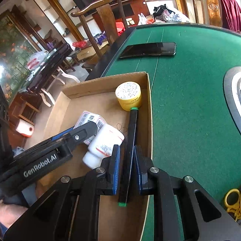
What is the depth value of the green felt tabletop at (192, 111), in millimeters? 153 mm
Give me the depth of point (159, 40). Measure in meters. 0.284 m
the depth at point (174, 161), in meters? 0.133 m
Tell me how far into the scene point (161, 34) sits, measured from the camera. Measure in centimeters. 30.3 cm
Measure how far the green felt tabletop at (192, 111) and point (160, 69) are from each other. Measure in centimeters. 11.9 cm
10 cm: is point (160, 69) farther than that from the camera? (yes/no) yes
